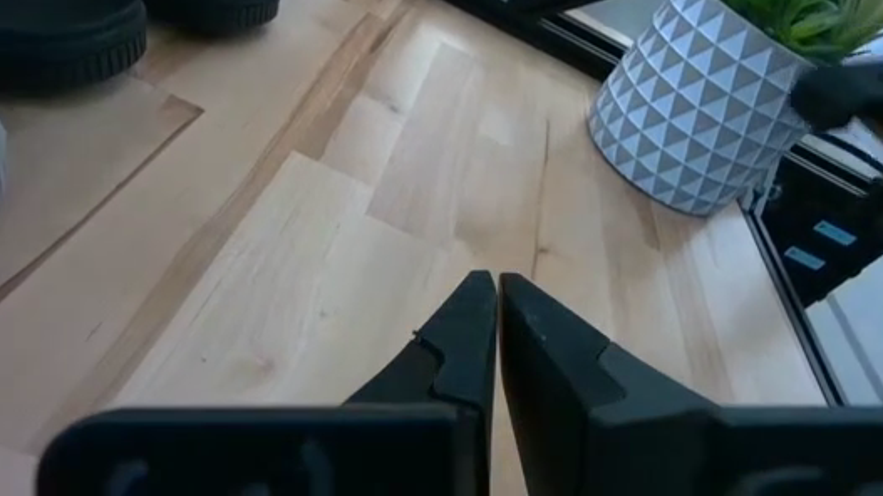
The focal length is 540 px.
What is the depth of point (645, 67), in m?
0.327
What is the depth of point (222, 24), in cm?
25.9
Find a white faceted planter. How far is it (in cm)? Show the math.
Position in the image: (697, 124)
Endpoints: (644, 190), (760, 32)
Apparent size = sqrt((760 - 644)**2 + (190 - 32)**2) = 196 px
Physical size ~ 10.8 cm
Distance from the camera = focal length * physical size / apparent size = 540 * 10.8 / 196 = 29.8 cm
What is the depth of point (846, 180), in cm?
51.7
